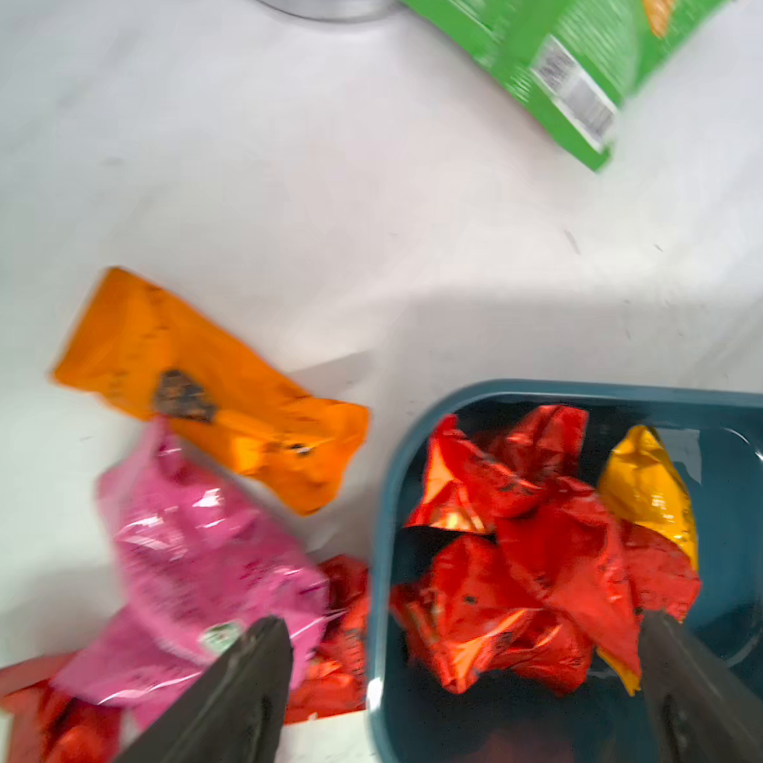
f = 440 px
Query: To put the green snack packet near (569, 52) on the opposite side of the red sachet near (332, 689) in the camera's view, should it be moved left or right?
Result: left
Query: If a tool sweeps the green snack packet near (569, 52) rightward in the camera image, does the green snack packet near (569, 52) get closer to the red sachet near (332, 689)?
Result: no
